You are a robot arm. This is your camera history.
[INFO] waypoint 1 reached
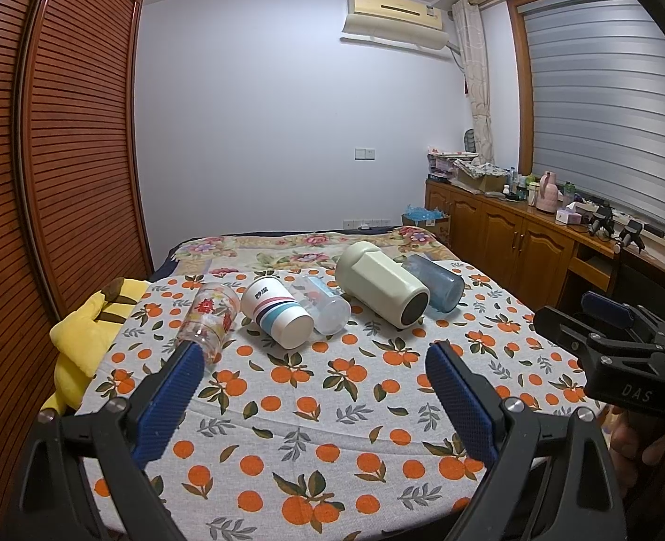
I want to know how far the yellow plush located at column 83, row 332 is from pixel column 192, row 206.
~1.88 m
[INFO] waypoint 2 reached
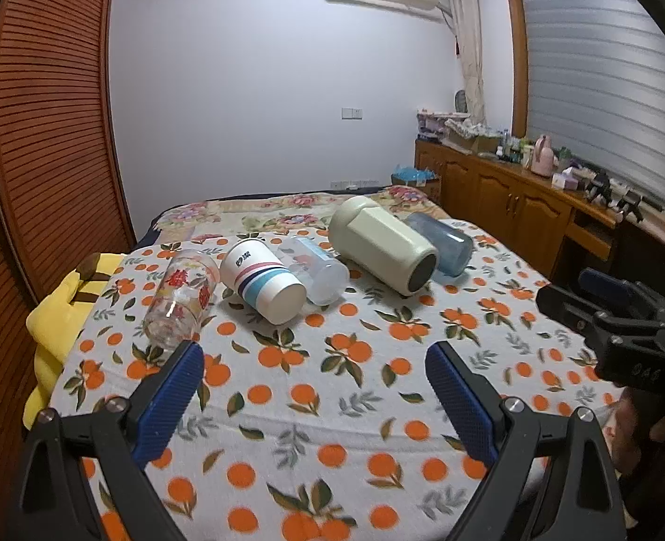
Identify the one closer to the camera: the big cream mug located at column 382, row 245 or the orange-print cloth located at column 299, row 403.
It looks like the orange-print cloth is nearer.
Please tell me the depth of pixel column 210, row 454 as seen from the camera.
0.17 m.
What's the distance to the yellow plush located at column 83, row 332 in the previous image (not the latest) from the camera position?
It's about 0.41 m away.
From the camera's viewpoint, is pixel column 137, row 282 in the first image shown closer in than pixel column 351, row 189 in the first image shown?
Yes
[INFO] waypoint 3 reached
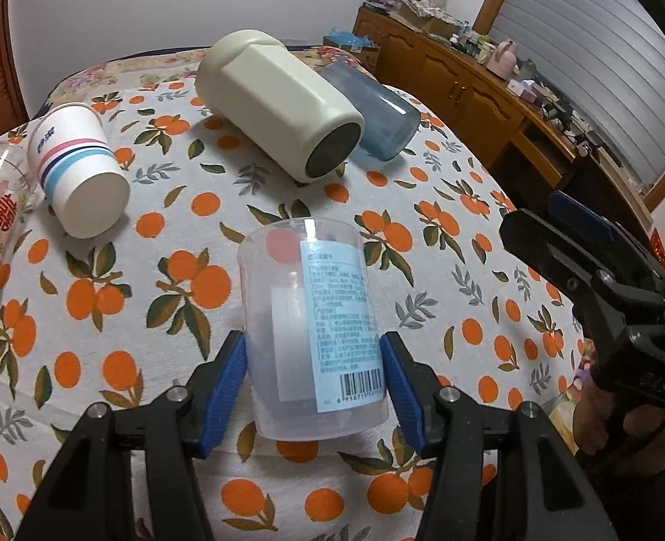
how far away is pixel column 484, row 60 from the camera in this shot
The camera is 1.13 m from pixel column 484, row 60.
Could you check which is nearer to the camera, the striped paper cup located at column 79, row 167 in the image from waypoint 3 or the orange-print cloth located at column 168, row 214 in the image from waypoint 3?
The striped paper cup is nearer the lens.
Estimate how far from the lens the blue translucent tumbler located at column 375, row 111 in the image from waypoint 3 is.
Its depth is about 0.22 m.
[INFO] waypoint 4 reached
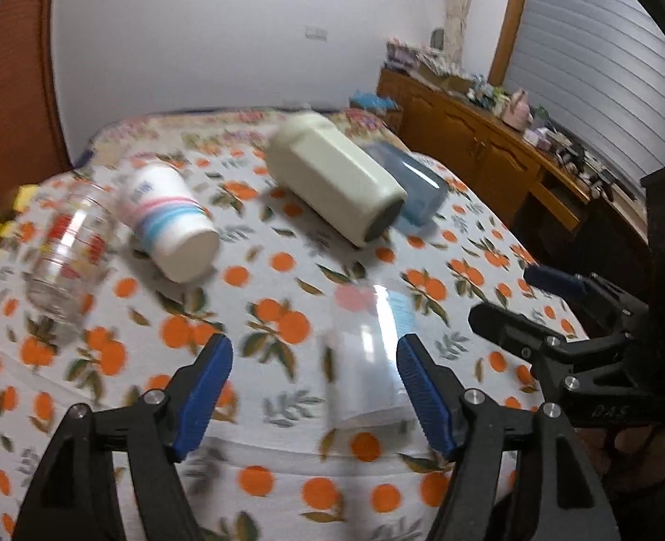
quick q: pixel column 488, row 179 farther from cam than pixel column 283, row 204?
Yes
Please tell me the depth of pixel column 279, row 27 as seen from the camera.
1.42 m or so.
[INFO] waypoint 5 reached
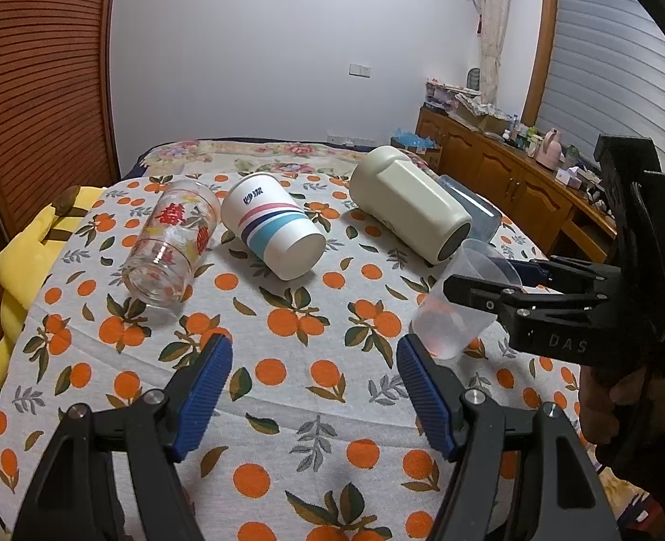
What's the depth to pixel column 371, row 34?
I'd say 1.57 m.
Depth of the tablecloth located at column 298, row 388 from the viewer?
0.18 m or so.
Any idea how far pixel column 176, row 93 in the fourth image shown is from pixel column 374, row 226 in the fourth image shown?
Somewhere around 2.05 m.
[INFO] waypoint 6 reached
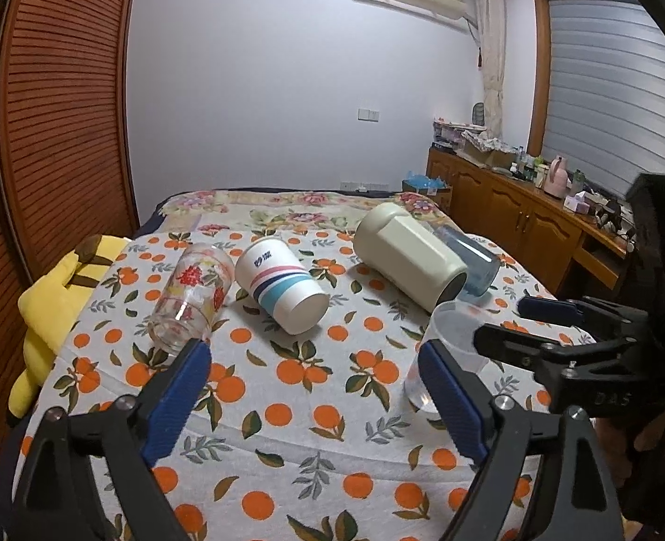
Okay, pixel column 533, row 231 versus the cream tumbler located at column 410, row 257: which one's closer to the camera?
Going with the cream tumbler located at column 410, row 257.
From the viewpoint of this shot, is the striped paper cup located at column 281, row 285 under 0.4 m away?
Yes
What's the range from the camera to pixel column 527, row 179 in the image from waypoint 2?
Depth: 1.24 m.
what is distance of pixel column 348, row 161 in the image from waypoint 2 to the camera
Close to 2.22 m.
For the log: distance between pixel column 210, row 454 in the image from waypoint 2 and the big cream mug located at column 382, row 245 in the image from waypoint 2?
It comes to 0.28 m.
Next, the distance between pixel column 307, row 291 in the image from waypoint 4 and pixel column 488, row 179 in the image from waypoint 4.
Estimated: 1.47 m.
